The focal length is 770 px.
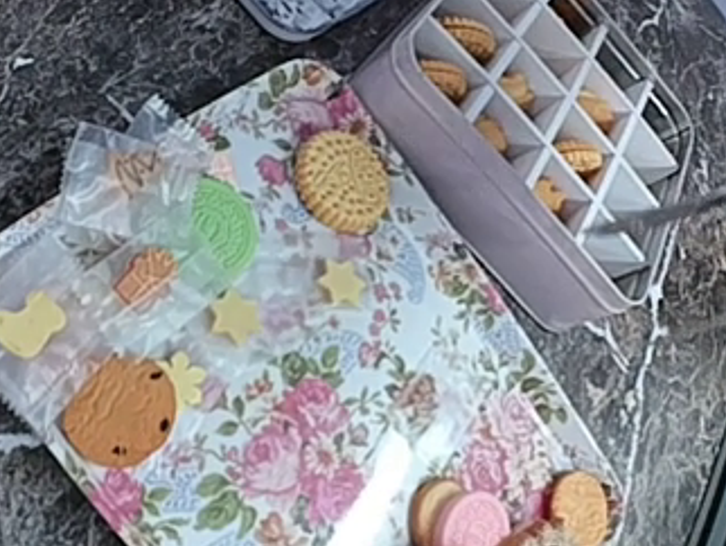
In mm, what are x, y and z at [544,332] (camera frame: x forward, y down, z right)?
(418, 32, 100)

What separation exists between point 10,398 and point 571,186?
289 mm

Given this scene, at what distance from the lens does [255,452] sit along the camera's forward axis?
29.7 centimetres

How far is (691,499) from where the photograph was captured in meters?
0.457

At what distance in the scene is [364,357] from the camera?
0.340 metres

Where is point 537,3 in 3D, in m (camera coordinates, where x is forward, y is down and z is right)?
(0.423, -0.155, 0.102)

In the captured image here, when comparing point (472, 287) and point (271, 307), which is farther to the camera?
point (472, 287)

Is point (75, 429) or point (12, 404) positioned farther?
point (75, 429)

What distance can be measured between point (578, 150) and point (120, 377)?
264 millimetres

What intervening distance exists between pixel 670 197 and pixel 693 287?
113 millimetres

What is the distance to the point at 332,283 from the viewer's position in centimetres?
33.9

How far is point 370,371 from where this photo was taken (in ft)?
1.116

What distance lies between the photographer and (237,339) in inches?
11.93

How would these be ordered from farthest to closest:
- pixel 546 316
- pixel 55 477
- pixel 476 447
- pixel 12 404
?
pixel 546 316
pixel 476 447
pixel 55 477
pixel 12 404

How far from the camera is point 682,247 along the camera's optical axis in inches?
20.89

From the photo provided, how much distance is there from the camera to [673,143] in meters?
0.483

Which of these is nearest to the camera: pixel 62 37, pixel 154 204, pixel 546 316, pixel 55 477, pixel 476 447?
pixel 55 477

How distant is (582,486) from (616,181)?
0.563 ft

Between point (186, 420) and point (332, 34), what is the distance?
8.58 inches

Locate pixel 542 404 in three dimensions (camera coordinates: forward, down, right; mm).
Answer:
(392, 68, 94)

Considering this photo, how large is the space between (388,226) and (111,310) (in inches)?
5.95

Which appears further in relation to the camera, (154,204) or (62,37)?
(62,37)

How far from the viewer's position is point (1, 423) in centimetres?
25.0
